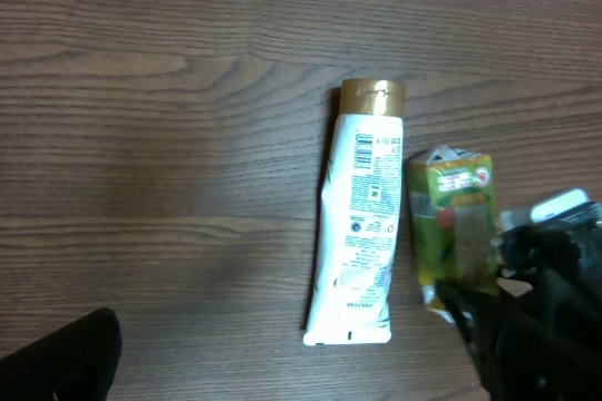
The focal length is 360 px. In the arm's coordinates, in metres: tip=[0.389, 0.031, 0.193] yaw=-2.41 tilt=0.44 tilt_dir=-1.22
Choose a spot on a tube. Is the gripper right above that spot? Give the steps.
Tube: pixel (348, 321)
Spot straight below the gripper: (259, 230)
Error right in the image ~ 0.070 m
Error up in the image ~ -0.070 m
Image right, in the arm's axes = (cos(yaw), sin(yaw)) = (cos(-2.41), sin(-2.41)) = (-0.744, -0.668)
Image up, in the arm's axes = (-sin(yaw), cos(yaw)) = (0.668, -0.744)
Move = error right * image right + error up * image up = 0.070 * (-0.744, -0.668) + (-0.070) * (0.668, -0.744) = (-0.099, 0.005) m
New position = tip + move = (0.389, 0.031) + (-0.099, 0.005) = (0.290, 0.036) m
Length of the move = sqrt((-0.099)**2 + 0.005**2) = 0.099 m
Lined up (within 0.02 m)? 0.099 >= 0.02, so no
